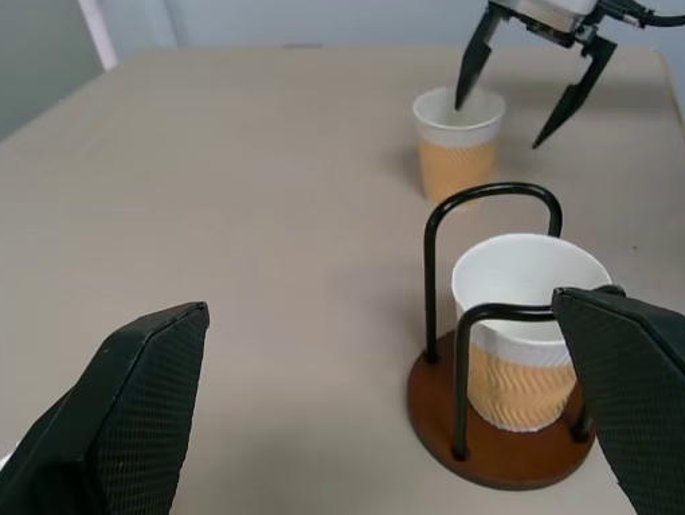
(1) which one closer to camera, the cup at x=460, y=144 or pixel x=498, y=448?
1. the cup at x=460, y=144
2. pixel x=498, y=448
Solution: 2. pixel x=498, y=448
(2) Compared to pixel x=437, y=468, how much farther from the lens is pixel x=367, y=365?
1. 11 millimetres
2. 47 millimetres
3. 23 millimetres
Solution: 2. 47 millimetres
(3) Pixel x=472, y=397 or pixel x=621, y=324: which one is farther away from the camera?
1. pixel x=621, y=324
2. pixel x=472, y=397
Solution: 2. pixel x=472, y=397
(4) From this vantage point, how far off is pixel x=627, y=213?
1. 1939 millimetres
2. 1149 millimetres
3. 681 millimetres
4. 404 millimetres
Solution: 4. 404 millimetres
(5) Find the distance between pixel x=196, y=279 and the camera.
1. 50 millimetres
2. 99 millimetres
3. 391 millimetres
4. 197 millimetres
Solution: 3. 391 millimetres
